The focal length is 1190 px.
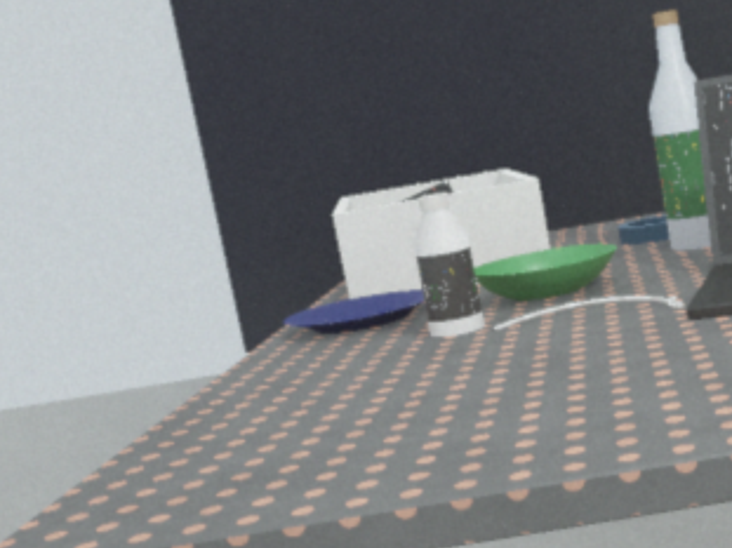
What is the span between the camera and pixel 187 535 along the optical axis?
2.398 feet

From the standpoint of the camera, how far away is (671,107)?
1.45 m

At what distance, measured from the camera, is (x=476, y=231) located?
1520 mm

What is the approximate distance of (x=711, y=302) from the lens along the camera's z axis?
1.04 meters

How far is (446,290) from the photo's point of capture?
1197mm

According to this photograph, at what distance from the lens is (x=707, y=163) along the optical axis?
4.130ft

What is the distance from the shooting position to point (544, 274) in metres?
1.27

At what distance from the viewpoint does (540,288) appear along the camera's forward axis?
128.4 centimetres
